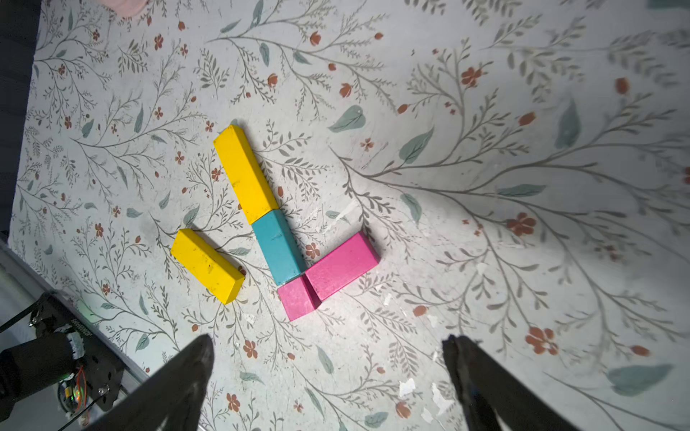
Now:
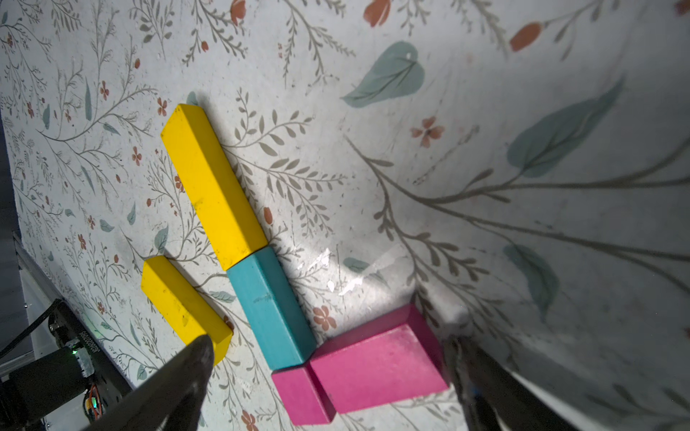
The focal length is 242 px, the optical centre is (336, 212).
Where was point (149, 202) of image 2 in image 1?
[184, 190]
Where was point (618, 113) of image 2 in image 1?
[434, 139]
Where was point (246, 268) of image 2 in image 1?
[267, 219]
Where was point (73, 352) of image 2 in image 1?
[66, 335]
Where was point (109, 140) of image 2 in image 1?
[154, 146]
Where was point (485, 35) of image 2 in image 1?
[388, 106]
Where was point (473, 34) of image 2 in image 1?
[384, 105]
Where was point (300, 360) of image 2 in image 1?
[298, 273]
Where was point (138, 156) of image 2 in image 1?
[181, 158]
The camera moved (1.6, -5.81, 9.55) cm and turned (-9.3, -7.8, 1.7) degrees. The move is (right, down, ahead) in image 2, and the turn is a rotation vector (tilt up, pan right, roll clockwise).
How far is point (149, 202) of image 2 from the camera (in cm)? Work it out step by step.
In image 1: (184, 190)
Lens distortion: small
Corrected for the turn = (184, 190) rotated by (9.3, 7.8, -1.7) degrees = (222, 156)
Disparity in x = 222 - 149 = 73 px
Pixels from centre = 222 - 336 = -114 px
Depth = (focal length * move right - pixels from centre * move ahead) / disparity = (242 * 1.6 - (-114) * 9.55) / 73 = (387.2 - (-1088.7)) / 73 = 1475.9 / 73 = 20.2 cm
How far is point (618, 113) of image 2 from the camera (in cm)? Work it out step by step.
In image 1: (434, 139)
Lens distortion: small, but non-square pixels can throw off triangulation
Depth by eye: about 7.1 cm
